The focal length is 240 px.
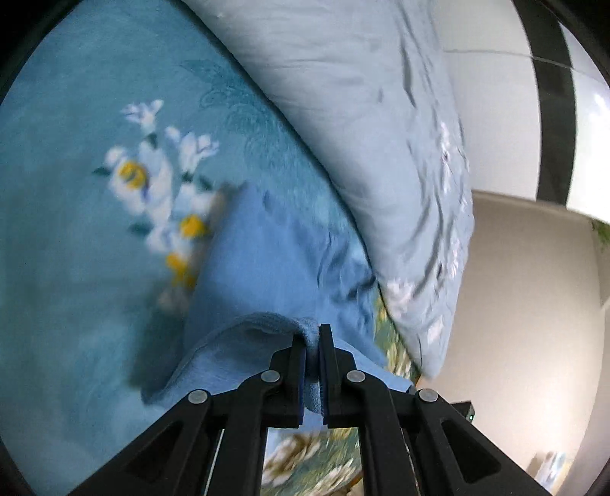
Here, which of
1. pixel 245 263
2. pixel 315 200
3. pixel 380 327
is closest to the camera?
pixel 245 263

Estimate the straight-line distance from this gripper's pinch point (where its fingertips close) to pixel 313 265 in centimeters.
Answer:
12.7

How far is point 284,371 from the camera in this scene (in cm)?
8.5

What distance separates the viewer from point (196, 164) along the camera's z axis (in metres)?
0.16

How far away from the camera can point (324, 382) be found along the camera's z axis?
0.08 metres

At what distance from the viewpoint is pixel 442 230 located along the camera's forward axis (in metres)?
0.51

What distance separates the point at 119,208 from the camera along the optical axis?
12.6 centimetres

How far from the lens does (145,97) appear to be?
112 mm

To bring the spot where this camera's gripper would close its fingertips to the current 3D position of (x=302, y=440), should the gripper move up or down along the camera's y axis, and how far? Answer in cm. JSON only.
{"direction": "down", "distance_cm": 29.1}

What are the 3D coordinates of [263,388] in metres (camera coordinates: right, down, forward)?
(-0.015, 0.042, 0.072)

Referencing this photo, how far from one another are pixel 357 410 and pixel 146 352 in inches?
7.06

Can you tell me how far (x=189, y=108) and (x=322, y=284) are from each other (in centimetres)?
22.9

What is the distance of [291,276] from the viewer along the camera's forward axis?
0.23 metres

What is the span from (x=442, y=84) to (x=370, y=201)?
0.61 metres

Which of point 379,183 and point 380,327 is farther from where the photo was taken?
point 380,327

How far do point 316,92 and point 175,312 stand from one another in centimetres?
24.0

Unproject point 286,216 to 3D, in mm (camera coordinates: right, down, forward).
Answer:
(-19, -45, 214)

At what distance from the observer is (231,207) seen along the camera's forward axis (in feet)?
0.57

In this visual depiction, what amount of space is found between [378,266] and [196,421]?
35.8cm

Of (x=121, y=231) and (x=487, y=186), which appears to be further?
(x=487, y=186)

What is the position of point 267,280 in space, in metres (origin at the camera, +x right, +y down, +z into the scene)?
(-0.034, 0.013, 0.203)

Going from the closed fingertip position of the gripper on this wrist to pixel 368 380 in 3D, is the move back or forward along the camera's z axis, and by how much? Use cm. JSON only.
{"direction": "back", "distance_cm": 5.7}

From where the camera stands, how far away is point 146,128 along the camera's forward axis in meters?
0.12

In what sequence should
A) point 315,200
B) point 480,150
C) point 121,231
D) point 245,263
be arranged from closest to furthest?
1. point 121,231
2. point 245,263
3. point 315,200
4. point 480,150

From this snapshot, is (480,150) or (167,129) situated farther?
(480,150)

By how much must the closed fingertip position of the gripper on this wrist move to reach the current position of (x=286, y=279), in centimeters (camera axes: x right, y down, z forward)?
(-1.9, -2.2, 9.1)

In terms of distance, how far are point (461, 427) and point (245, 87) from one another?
0.27m
